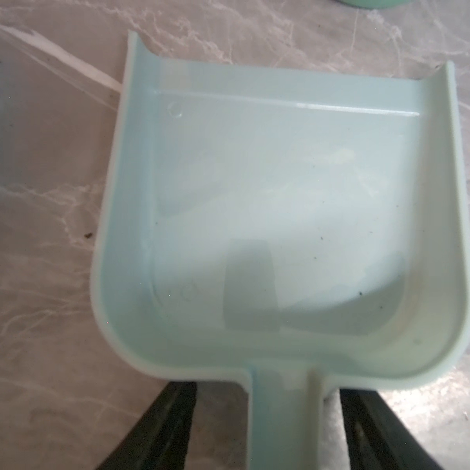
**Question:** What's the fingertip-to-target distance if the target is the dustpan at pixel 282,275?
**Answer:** 0.036m

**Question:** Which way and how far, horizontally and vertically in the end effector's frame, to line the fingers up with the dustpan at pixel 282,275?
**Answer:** right: 0.006m, then up: 0.026m

